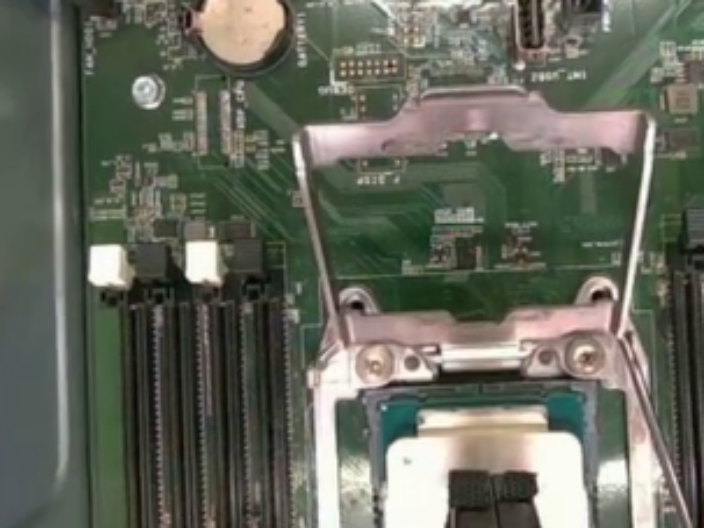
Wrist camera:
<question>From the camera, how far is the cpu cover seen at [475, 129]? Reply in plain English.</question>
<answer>From the look of it, the cpu cover seen at [475, 129] is 6.9 inches from the camera.</answer>
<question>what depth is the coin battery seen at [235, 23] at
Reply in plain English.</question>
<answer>Relative to the camera, the coin battery seen at [235, 23] sits at a depth of 7.1 inches.</answer>
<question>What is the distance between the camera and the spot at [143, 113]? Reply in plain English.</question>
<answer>The z-distance from the camera to the spot at [143, 113] is 7.5 inches.</answer>
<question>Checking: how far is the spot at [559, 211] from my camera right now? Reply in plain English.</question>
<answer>Measured from the camera, the spot at [559, 211] is 7.0 inches away.</answer>
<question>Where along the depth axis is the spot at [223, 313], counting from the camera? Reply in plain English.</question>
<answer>Seen from the camera, the spot at [223, 313] lies at a depth of 7.3 inches.</answer>
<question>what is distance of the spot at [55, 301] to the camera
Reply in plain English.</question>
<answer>Seen from the camera, the spot at [55, 301] lies at a depth of 7.3 inches.</answer>
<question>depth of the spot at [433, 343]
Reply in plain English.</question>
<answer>From the look of it, the spot at [433, 343] is 7.0 inches from the camera.</answer>
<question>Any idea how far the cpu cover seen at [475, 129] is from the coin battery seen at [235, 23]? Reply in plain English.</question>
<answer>Between the cpu cover seen at [475, 129] and the coin battery seen at [235, 23], the distance is 2.3 inches.</answer>
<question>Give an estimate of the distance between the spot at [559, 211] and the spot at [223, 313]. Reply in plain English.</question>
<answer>As the crow flies, the spot at [559, 211] to the spot at [223, 313] is 3.1 inches.</answer>
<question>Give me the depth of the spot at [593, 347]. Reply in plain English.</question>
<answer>From the look of it, the spot at [593, 347] is 6.7 inches from the camera.</answer>
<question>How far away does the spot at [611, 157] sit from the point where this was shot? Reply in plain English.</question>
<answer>From where the picture was taken, the spot at [611, 157] is about 6.8 inches away.</answer>
